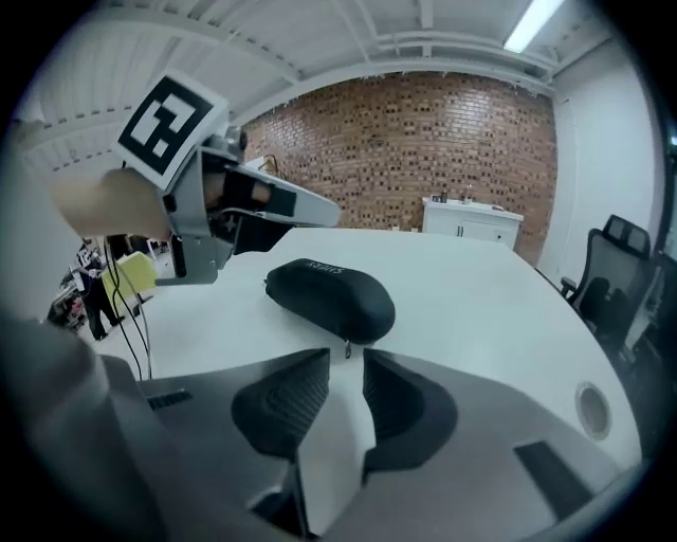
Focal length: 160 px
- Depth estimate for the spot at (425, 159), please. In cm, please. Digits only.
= 146.9
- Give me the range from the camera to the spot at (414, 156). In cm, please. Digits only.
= 150.2
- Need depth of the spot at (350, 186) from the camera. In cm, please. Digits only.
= 195.9
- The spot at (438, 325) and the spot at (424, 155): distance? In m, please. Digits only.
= 2.042
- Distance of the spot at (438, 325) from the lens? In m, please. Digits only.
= 0.180
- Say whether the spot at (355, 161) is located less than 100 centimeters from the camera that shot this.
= no
